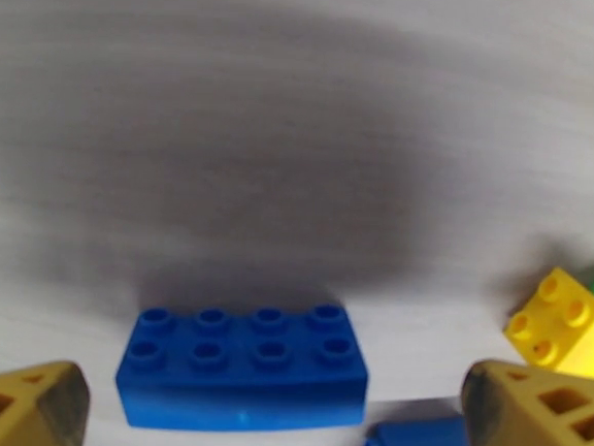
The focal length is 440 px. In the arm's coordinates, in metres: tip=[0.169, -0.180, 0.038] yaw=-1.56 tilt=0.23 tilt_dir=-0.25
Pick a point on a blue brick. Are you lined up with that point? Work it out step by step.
Blue brick: at (210, 370)
Going straight down, the gripper lands at: (273, 380)
Error right in the picture ≈ -0.016 m
Error up in the picture ≈ 0.001 m
Picture right, in the arm's axes = (cos(yaw), sin(yaw)) = (cos(-1.56), sin(-1.56)) = (0.011, -1.000)
Picture up, in the arm's axes = (-sin(yaw), cos(yaw)) = (1.000, 0.011)
Move = error right · picture right + error up · picture up = -0.016 · (0.011, -1.000) + 0.001 · (1.000, 0.011) = (0.001, 0.016) m
Target = tip + move = (0.169, -0.180) + (0.001, 0.016) = (0.170, -0.164) m
Length of the move = √(0.001² + 0.016²) = 0.016 m
Lined up (within 0.02 m)? 0.016 < 0.02, so yes
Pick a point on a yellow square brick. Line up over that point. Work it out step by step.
Yellow square brick: at (565, 330)
Going straight down, the gripper lands at: (273, 380)
Error right in the picture ≈ 0.094 m
Error up in the picture ≈ -0.001 m
Picture right, in the arm's axes = (cos(yaw), sin(yaw)) = (cos(-1.56), sin(-1.56)) = (0.011, -1.000)
Picture up, in the arm's axes = (-sin(yaw), cos(yaw)) = (1.000, 0.011)
Move = error right · picture right + error up · picture up = 0.094 · (0.011, -1.000) + (-0.001) · (1.000, 0.011) = (0.000, -0.094) m
Target = tip + move = (0.169, -0.180) + (0.000, -0.094) = (0.169, -0.274) m
Length of the move = √(0.000² + (-0.094)²) = 0.094 m
Lined up before the move (within 0.02 m)? 0.094 ≥ 0.02, so no
